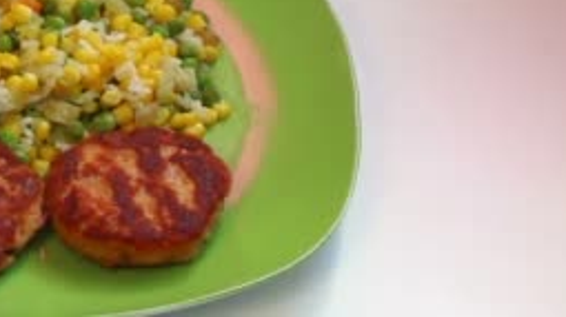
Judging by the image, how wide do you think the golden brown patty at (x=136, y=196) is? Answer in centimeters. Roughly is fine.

7

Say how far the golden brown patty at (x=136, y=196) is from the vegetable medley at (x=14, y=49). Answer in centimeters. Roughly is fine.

11

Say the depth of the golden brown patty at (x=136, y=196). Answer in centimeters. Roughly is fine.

100

